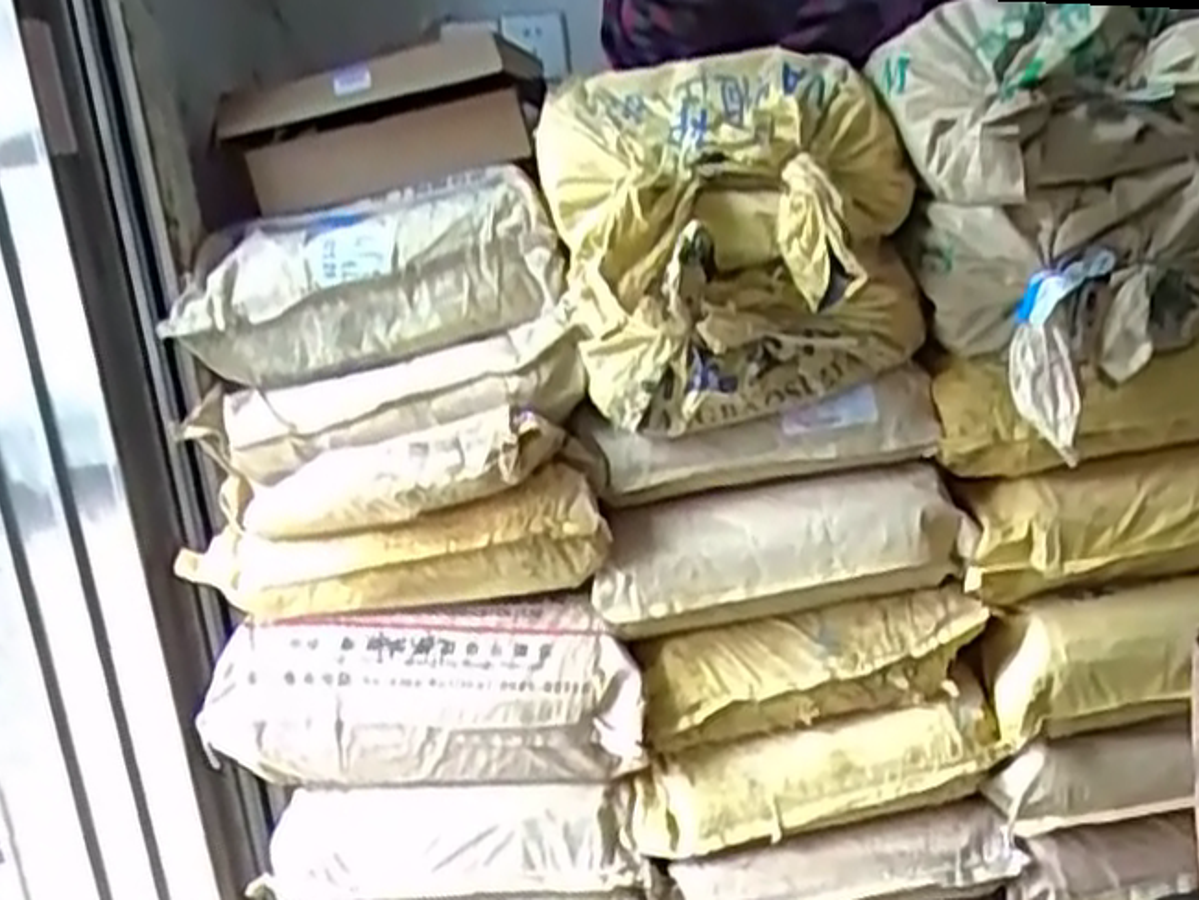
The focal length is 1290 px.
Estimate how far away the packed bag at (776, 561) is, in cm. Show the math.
Endpoints: (592, 583), (960, 517)
Real span: about 42.1 cm
Span in pixels = sqrt((960 - 592)^2 + (583 - 517)^2) = 374 px
Depth = focal length * real span / span in pixels = 1290 * 42.1 / 374 = 145.2 cm
